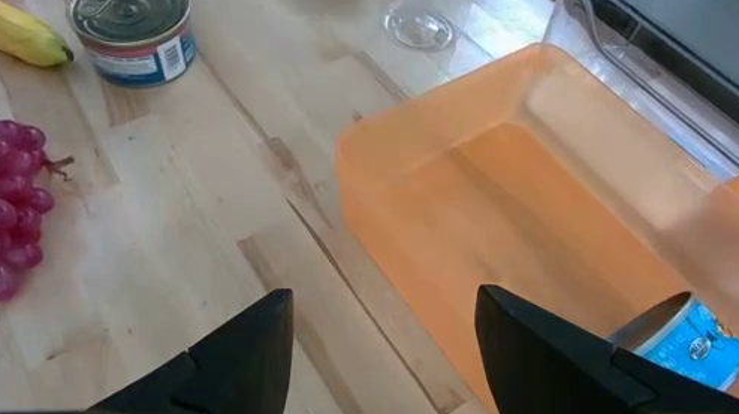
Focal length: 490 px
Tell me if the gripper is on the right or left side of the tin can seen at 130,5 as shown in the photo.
right
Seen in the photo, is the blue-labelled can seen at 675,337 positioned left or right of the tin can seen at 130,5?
right
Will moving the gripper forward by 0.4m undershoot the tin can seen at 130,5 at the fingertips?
no
